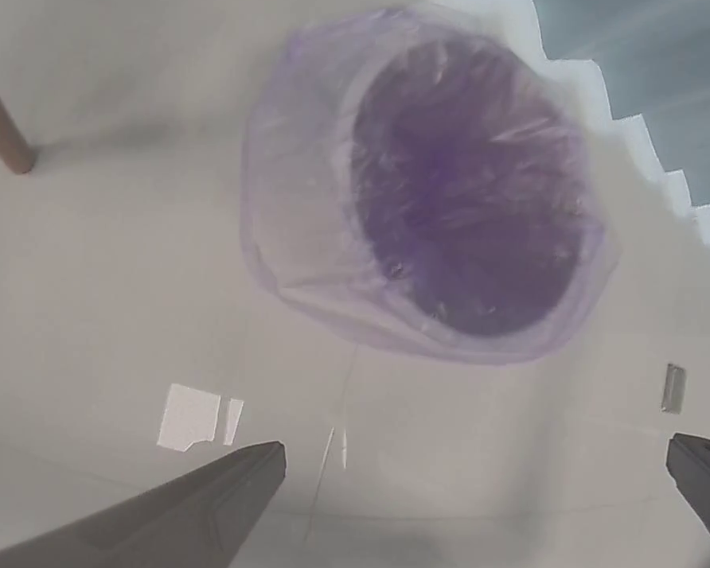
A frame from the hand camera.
depth at the spot at pixel (617,324): 67.3 centimetres.
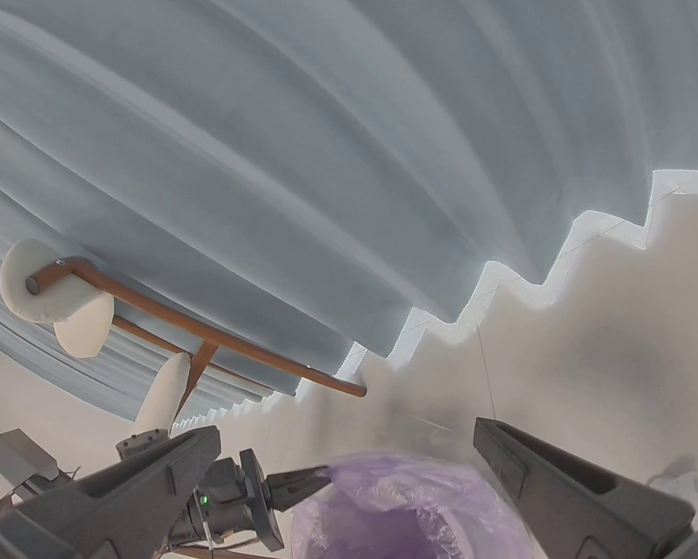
depth at the spot at pixel (315,431): 71.2 centimetres.
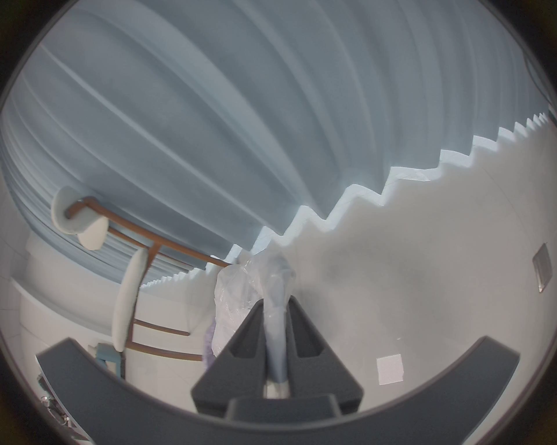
depth at the spot at pixel (170,332): 60.3 centimetres.
